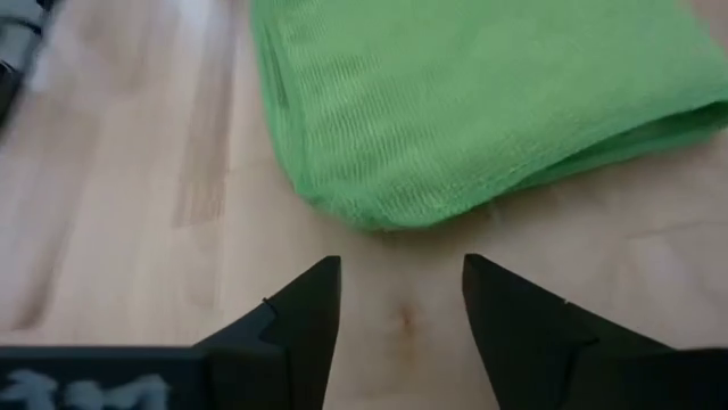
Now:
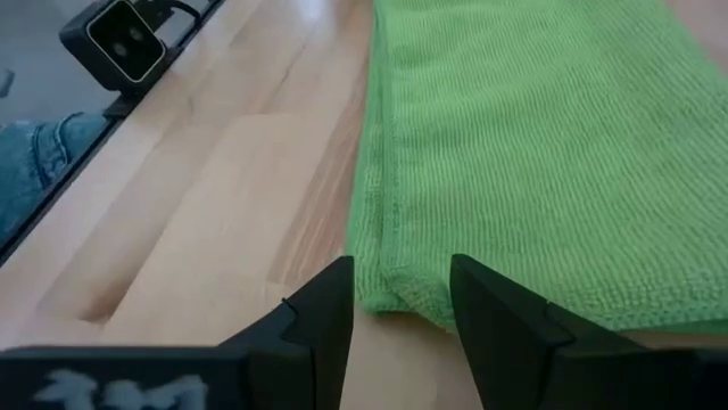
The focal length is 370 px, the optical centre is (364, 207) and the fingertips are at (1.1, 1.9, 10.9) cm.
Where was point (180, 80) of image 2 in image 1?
[44, 96]
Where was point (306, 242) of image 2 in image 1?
[199, 181]
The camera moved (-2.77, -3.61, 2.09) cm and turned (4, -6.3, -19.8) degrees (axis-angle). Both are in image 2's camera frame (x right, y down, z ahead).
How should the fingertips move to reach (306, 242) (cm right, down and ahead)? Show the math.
Match in image 1: (199, 181)
Lens distortion: small
Corrected for the turn = (199, 181) rotated by (-4, 6.3, 19.8) degrees = (259, 162)
Disparity in y = 162 - 242 = -80 px
Pixels from centre = 162 - 207 = -45 px
Depth = (focal length * move down - pixels from centre * move ahead) / disparity = (370 * (-3.61) - (-45) * 2.09) / (-80) = (-1335.7 - (-94.05)) / (-80) = -1241.65 / (-80) = 15.5 cm
Right of the camera = (x - centre x) * depth / focal length = (306 - 364) * 15.5 / 370 = -2.4 cm
Down from the camera = (y - centre y) * depth / focal length = (242 - 207) * 15.5 / 370 = 1.5 cm
Offset = (right, down, depth) - fingertips = (-2.4, 1.5, 15.5) - (1.1, 1.9, 10.9) = (-3.5, -0.4, 4.6) cm
Is that point where the fingertips would close? no
